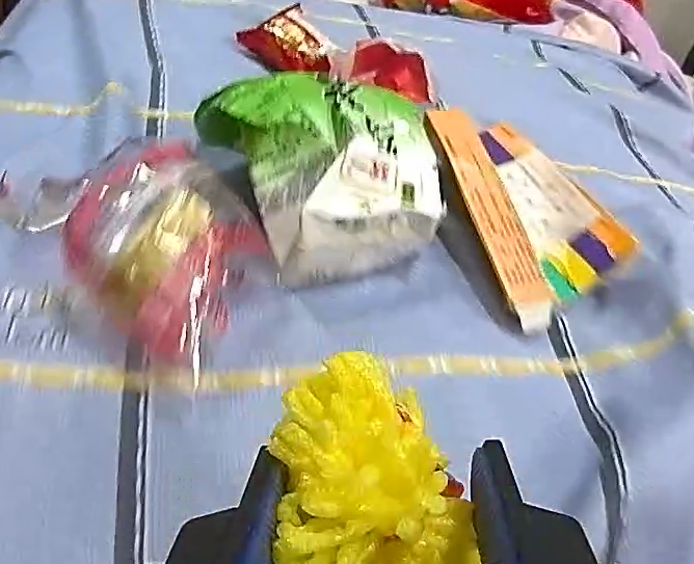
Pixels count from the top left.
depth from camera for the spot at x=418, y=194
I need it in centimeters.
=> 24.7
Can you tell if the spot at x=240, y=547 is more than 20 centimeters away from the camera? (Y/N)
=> N
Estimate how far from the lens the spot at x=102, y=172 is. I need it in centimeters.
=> 19.1
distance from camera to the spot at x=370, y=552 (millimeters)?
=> 97
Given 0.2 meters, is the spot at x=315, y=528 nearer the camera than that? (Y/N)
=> Y
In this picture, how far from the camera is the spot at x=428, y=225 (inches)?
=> 9.8
